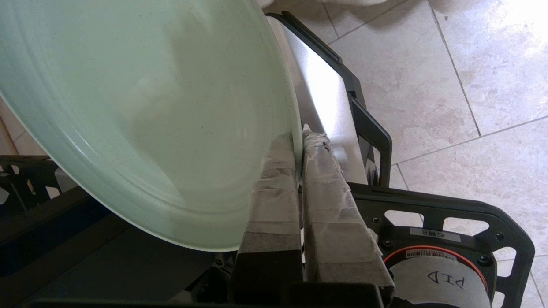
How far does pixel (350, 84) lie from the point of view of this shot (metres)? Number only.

0.468

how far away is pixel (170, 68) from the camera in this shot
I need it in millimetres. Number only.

176

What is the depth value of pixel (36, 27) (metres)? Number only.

0.166

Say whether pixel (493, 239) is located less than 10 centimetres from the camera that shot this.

no

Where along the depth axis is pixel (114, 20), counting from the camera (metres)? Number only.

0.165

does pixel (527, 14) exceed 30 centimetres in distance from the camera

yes

